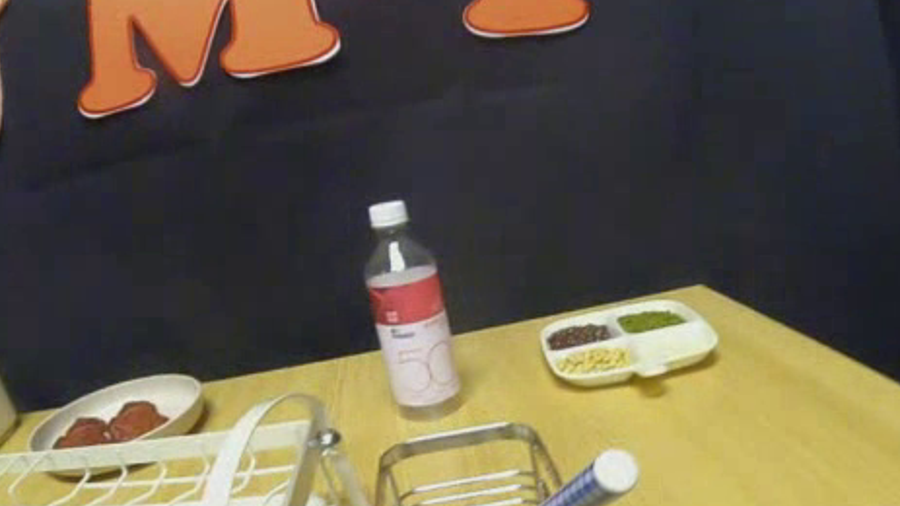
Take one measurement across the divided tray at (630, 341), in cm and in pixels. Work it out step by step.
Real size ~ 15.2 cm
Edge pixels: (545, 357), (711, 328)
Apparent size = sqrt((711 - 545)**2 + (357 - 328)**2) = 169 px
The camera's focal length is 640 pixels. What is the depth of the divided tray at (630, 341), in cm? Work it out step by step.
Depth = focal length * real size / apparent size = 640 * 15.2 / 169 = 57.6 cm
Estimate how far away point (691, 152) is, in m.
0.75
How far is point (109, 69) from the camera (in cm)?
61.9
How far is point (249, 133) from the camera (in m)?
0.67
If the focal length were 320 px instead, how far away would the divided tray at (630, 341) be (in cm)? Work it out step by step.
Depth = focal length * real size / apparent size = 320 * 15.2 / 169 = 28.8 cm
